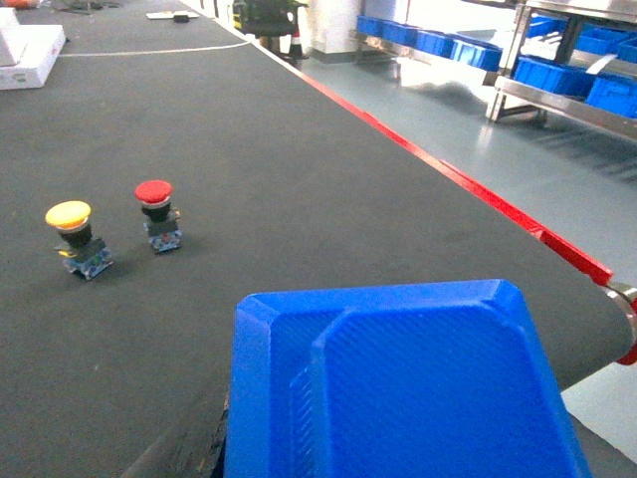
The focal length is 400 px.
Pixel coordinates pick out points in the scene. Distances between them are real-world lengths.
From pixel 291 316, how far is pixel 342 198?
0.527 metres

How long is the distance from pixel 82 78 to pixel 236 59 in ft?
1.393

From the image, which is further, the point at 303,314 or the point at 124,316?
the point at 124,316

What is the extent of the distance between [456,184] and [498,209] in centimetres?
8.7

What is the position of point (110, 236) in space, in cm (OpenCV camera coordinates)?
(-26.3, -1.5, 48.7)

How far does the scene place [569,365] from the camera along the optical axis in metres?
0.396

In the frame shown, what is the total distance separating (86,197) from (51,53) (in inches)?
31.24

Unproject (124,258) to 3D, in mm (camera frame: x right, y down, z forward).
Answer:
(-231, 11, 458)

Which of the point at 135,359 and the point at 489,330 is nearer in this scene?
the point at 489,330

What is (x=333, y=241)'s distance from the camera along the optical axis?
50.3 cm

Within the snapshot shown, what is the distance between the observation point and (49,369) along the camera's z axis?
34.1 centimetres

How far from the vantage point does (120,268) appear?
0.444 meters

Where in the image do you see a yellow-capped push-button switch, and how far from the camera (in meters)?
(75, 238), 0.398 meters

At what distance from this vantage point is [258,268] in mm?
456

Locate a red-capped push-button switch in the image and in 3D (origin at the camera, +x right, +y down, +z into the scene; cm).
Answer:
[157,213], at (-18.6, -3.9, 44.0)

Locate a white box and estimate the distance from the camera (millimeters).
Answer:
[29, 55], 982 millimeters

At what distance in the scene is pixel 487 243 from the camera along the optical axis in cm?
51.6

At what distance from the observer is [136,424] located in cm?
30.8

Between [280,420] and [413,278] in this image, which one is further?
[413,278]

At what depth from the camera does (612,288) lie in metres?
0.479
